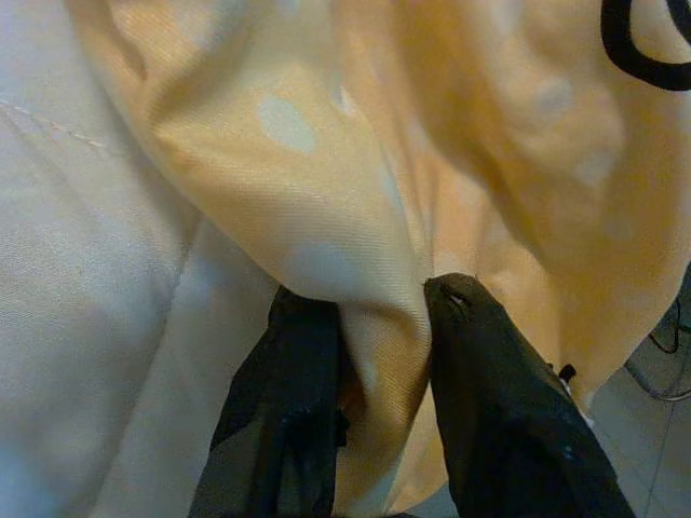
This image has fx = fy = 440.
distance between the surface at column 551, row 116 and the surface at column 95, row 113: 0.102 meters.
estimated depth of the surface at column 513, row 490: 0.061 meters.
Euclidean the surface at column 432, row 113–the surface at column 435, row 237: 0.035 meters.
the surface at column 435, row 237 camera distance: 0.128 meters.
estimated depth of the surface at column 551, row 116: 0.109 meters.
